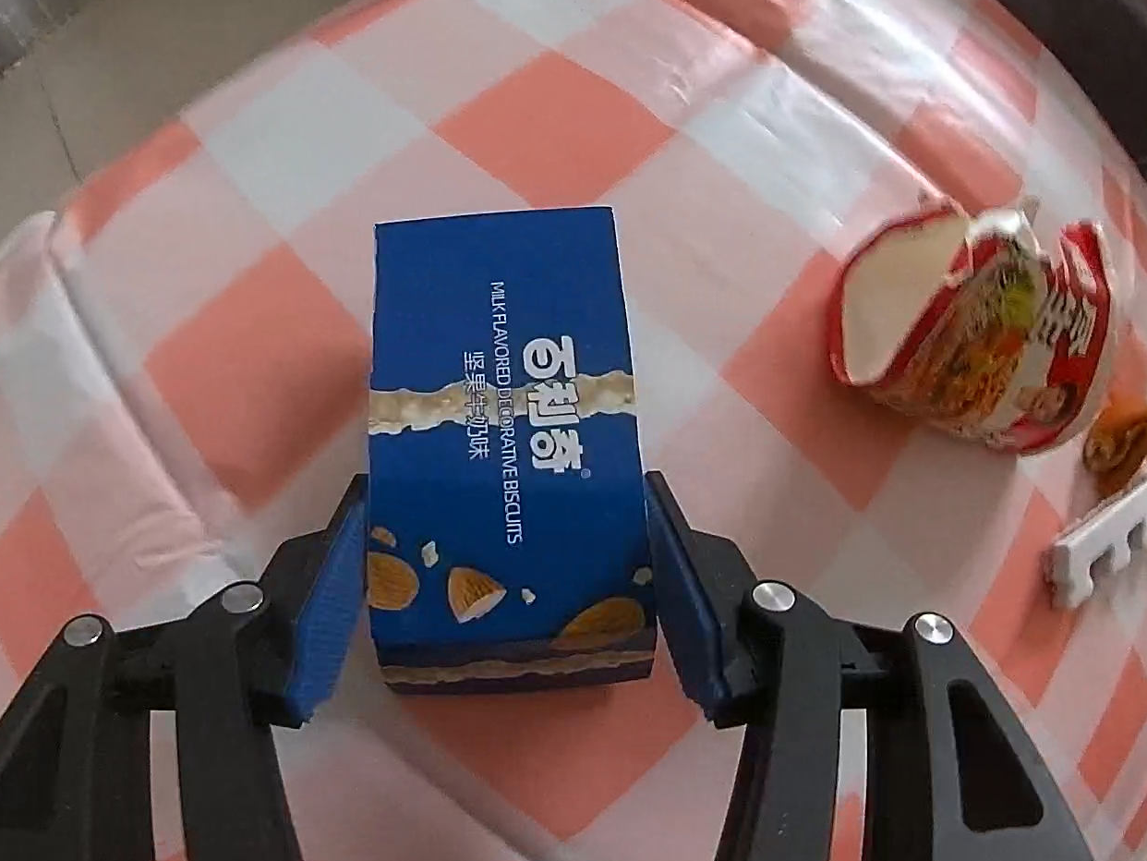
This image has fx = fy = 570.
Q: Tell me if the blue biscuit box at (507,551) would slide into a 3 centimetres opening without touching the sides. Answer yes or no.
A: No
